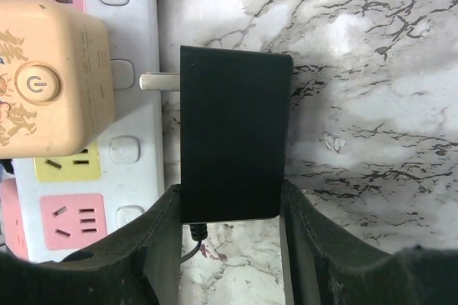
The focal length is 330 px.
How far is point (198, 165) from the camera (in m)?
0.130
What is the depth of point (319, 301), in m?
0.070
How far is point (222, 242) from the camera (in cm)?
19.9
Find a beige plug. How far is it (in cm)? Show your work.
Pixel: (48, 102)
Edge pixels: (49, 2), (49, 156)
Apparent size = 156 - 2 = 154 px
Real size ~ 5.4 cm
Depth = focal length * real size / apparent size = 330 * 5.4 / 154 = 11.6 cm
